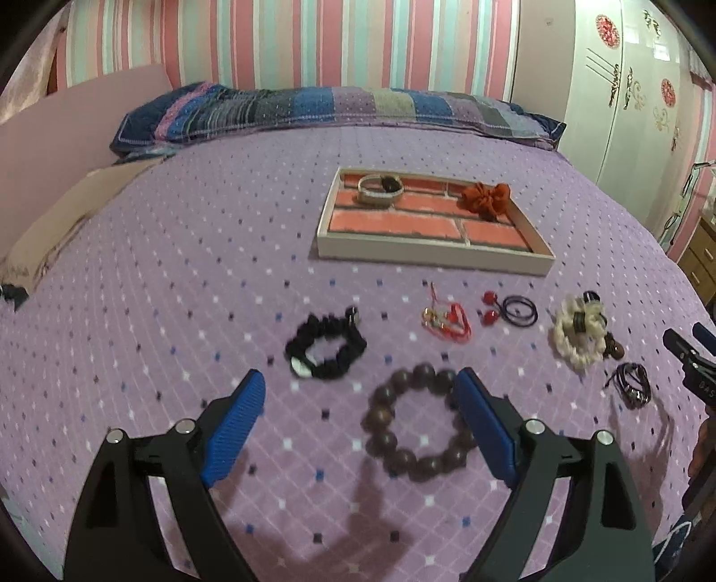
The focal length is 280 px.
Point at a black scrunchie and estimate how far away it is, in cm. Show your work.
Pixel: (329, 328)
Edges: (307, 320), (354, 361)
Span in the image = √((354 − 307)² + (361 − 320)²) = 62 px
Real span ≈ 5.8 cm
Depth = focal length × real span ÷ span in the image = 280 × 5.8 ÷ 62 = 26.2 cm
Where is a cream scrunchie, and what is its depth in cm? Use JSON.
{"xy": [582, 350], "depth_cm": 24.2}
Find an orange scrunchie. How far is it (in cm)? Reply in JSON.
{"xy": [481, 198], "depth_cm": 44.1}
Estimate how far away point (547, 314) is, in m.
0.29
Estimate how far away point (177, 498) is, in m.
0.04
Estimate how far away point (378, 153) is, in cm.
66.4
